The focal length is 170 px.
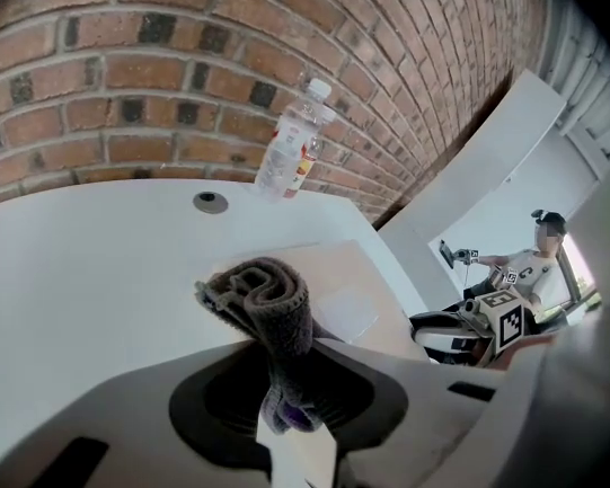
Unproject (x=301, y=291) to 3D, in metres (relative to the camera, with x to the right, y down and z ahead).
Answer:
(-0.001, 0.022, 0.079)

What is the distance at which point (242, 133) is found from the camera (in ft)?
0.901

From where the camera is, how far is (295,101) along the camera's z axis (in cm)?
22.2

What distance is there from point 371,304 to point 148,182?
403 mm

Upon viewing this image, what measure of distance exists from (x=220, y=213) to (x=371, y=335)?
28.0 cm

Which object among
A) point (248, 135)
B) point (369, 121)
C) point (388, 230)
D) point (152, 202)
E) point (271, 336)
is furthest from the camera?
point (388, 230)

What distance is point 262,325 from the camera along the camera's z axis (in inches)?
2.81

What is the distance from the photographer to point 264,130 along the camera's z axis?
0.958ft

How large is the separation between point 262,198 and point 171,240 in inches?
7.40

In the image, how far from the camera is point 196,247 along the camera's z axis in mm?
200

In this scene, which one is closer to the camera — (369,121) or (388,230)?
(369,121)

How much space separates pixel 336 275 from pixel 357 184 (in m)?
0.512

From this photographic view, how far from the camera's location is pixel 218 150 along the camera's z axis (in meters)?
0.274

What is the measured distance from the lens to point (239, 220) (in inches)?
10.64

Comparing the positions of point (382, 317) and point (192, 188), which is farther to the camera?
point (192, 188)

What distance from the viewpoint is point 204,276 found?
0.183 metres

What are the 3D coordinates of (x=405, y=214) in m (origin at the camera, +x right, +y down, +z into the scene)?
(0.587, -0.176, 0.940)

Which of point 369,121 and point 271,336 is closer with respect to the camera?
point 271,336

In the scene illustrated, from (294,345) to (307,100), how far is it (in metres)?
0.305

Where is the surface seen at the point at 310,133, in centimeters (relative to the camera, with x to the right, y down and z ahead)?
(1.2, -17.2, 24.5)

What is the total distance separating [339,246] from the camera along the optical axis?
0.268m

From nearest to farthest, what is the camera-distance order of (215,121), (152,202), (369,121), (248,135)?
(152,202), (215,121), (248,135), (369,121)

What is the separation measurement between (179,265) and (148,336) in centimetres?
9.0
